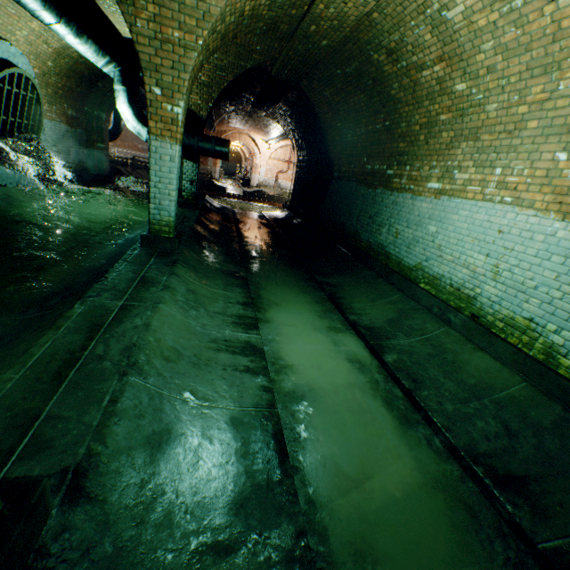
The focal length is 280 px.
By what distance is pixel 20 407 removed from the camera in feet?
5.99

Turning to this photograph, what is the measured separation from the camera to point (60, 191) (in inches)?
374

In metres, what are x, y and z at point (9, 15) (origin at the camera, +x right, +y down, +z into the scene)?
(-6.27, -6.13, 6.48)

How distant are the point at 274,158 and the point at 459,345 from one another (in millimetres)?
27543

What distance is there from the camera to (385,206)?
677 cm

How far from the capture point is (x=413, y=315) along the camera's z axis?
4.93 meters

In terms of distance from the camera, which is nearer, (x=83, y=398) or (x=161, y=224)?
(x=83, y=398)

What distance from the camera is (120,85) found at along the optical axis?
7.82m

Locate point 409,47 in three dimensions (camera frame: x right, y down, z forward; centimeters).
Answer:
(208, -397, 476)

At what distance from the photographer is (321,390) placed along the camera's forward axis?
324cm

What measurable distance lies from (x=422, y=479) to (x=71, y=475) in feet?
8.45

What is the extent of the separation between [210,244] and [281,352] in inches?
166

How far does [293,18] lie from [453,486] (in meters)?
7.27

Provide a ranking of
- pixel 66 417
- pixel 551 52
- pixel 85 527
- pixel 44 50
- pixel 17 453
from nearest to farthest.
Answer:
pixel 85 527
pixel 17 453
pixel 66 417
pixel 551 52
pixel 44 50

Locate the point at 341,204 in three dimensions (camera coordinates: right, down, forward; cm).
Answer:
(182, -259, 915)

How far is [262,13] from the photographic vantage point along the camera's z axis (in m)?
4.79

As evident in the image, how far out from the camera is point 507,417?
3.05 metres

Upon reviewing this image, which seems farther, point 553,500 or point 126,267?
point 126,267

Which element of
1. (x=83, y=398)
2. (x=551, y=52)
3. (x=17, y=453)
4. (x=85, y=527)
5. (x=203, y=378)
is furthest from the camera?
(x=551, y=52)

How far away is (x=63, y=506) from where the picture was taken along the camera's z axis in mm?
1391

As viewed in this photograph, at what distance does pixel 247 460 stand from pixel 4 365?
79.0 inches

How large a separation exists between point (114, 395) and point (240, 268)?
14.1ft

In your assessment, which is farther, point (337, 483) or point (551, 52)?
point (551, 52)
